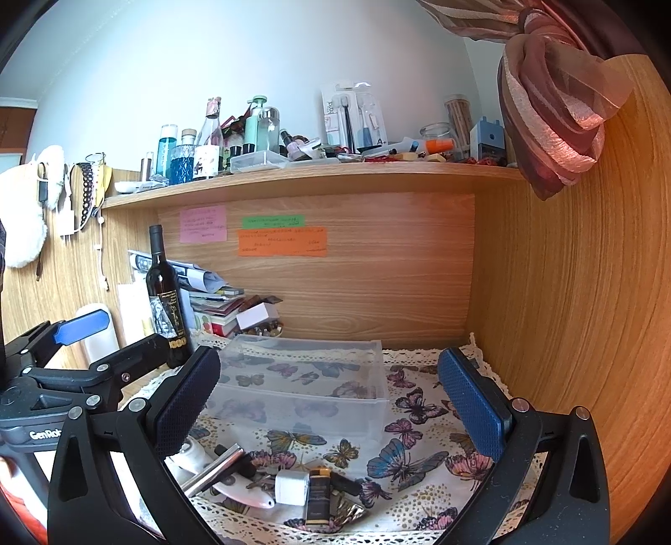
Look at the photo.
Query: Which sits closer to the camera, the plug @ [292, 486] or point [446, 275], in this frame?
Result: The plug @ [292, 486].
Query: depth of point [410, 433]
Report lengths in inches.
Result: 11.4 in.
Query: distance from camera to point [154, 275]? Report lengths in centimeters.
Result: 41.1 cm.
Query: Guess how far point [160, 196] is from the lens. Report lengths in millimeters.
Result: 344 mm.
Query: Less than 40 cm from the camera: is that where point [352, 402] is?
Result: Yes.
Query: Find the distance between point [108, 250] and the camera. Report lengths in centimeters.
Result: 42.1 cm.
